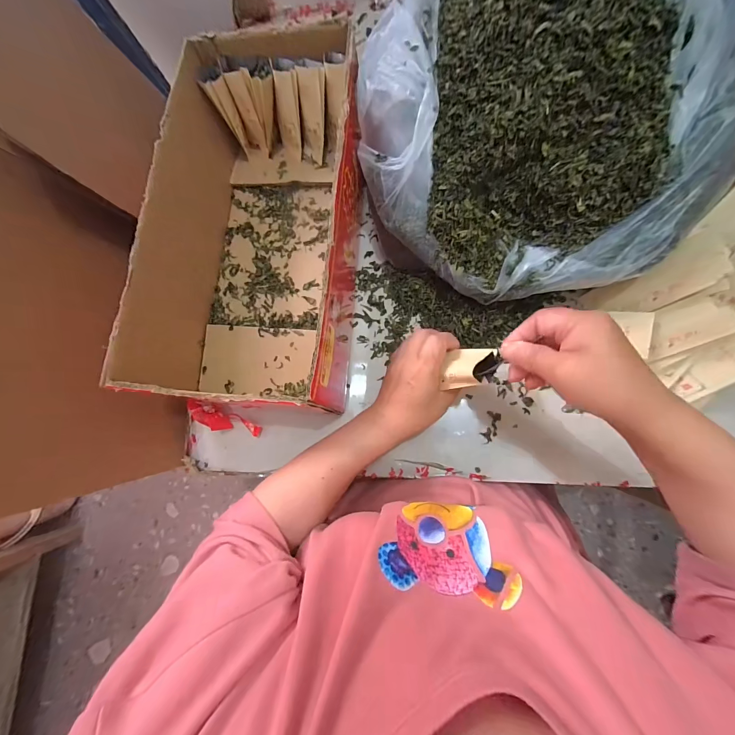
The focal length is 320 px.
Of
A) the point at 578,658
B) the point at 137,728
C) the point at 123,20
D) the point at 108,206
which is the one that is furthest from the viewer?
the point at 123,20

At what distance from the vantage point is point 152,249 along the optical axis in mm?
373

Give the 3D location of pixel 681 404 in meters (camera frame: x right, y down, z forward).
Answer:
(0.213, 0.025, 0.219)

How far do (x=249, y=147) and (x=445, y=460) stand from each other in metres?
0.567

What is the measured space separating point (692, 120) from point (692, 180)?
0.179 feet

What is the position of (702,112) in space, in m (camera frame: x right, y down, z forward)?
(0.303, -0.231, 0.293)

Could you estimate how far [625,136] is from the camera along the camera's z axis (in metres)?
0.294

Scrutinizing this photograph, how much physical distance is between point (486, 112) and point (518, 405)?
311mm

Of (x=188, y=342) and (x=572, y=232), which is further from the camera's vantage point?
(x=188, y=342)

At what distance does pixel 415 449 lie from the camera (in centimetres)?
40.4

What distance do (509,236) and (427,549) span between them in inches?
13.01

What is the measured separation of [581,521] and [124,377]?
45.08 inches

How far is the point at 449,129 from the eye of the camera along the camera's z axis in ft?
1.098

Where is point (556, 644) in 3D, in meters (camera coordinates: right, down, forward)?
(0.118, 0.173, 0.202)

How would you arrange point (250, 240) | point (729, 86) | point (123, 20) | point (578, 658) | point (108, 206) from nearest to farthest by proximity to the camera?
1. point (578, 658)
2. point (729, 86)
3. point (108, 206)
4. point (250, 240)
5. point (123, 20)

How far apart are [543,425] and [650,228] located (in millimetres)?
226

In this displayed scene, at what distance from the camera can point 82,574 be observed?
1.135 m

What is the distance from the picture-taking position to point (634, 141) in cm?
29.3

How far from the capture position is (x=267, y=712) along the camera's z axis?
16.2 centimetres

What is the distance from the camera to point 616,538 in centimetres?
93.1

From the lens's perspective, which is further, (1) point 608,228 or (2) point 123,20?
(2) point 123,20

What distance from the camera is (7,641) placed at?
0.978m

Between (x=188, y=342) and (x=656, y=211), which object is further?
(x=188, y=342)
